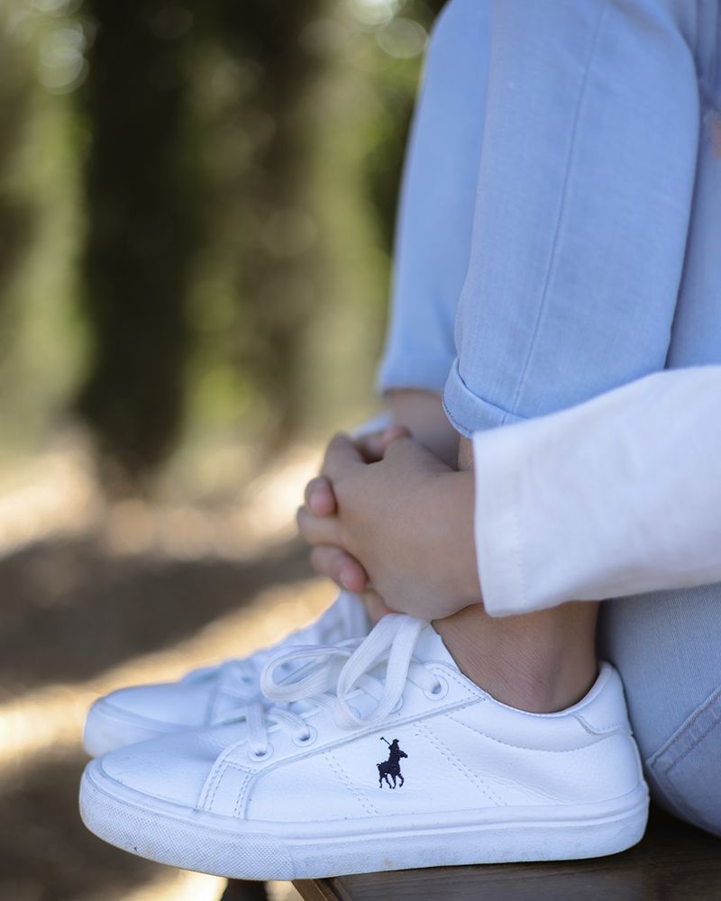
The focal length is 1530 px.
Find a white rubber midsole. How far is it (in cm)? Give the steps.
Pixel: (355, 838)
Opposite edges: (89, 829), (639, 838)
Apparent span = √((639 − 89)² + (838 − 829)²) = 550 px
Real span ≈ 23.9 cm
Distance = focal length × real span ÷ apparent span = 1530 × 23.9 ÷ 550 = 66.5 cm
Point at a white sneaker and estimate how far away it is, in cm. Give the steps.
Pixel: (378, 772)
Opposite edges: (80, 790), (634, 759)
Apparent span = √((634 − 80)² + (790 − 759)²) = 555 px
Real span ≈ 24.3 cm
Distance = focal length × real span ÷ apparent span = 1530 × 24.3 ÷ 555 = 67.0 cm
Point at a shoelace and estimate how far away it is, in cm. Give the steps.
Pixel: (338, 684)
Opposite edges: (224, 720), (426, 624)
Apparent span = √((426 − 224)² + (720 − 624)²) = 224 px
Real span ≈ 10.2 cm
Distance = focal length × real span ÷ apparent span = 1530 × 10.2 ÷ 224 = 69.7 cm
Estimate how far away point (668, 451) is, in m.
0.598
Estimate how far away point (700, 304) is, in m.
0.673
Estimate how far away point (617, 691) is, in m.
0.688
